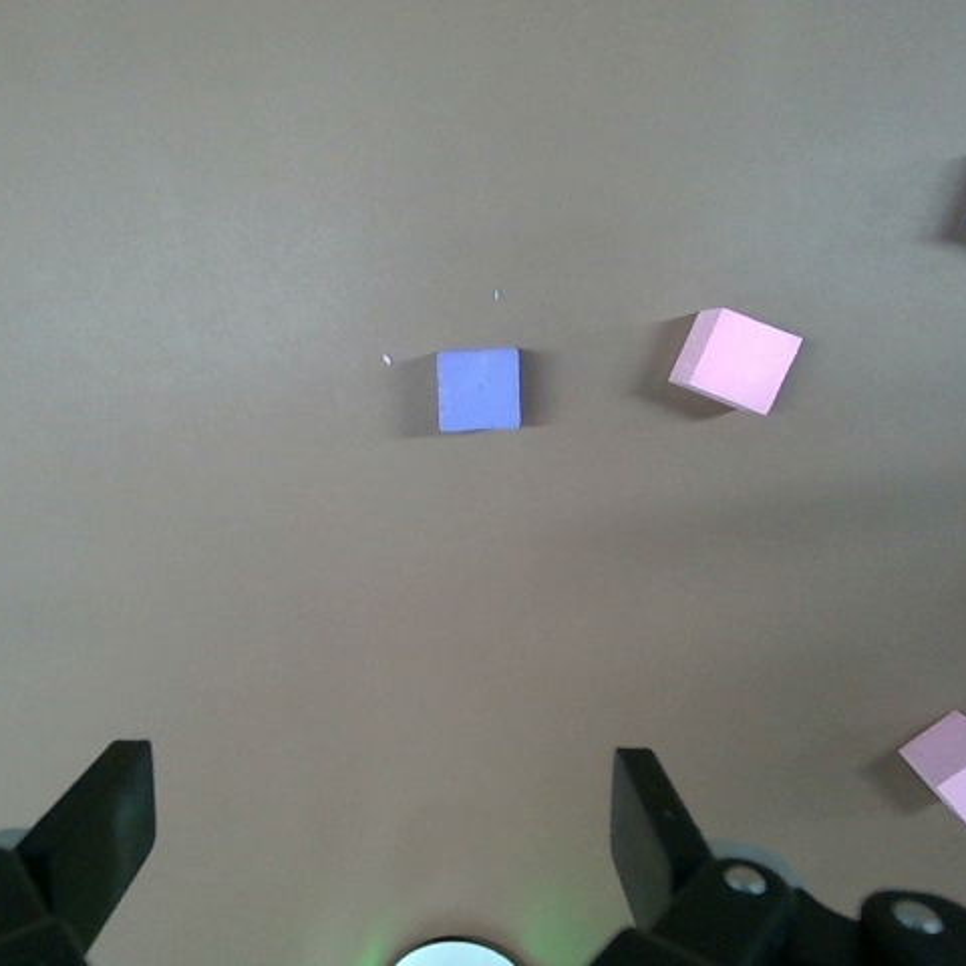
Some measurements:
From the camera, how far is the purple block at pixel (475,391)? Measure in m. Roughly is fine. Digits only. 0.56
Horizontal and vertical move so the jaws point at the purple block at pixel (475,391)? Measure in m. Roughly is fine. 0.04 to the right and 0.10 up
